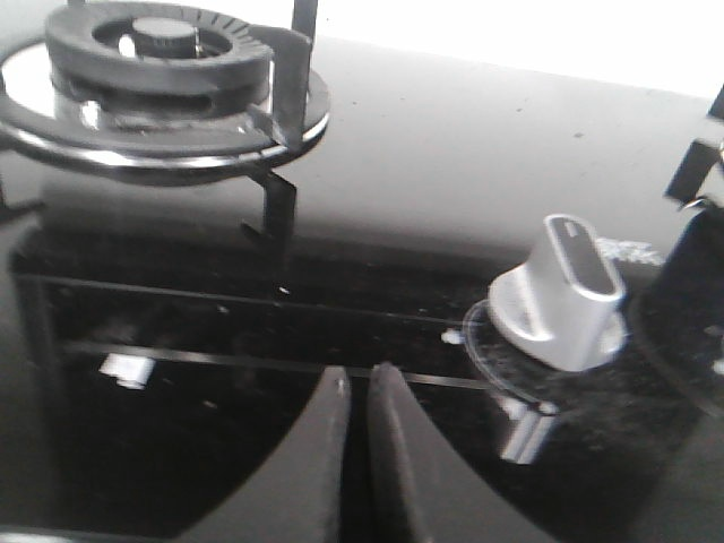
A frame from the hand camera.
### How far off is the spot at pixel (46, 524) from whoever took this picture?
12.4 centimetres

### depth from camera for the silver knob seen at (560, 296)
16.4 centimetres

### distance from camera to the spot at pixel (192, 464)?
14.2 centimetres

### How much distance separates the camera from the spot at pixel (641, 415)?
17.6 centimetres

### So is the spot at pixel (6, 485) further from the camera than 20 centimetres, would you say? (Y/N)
N

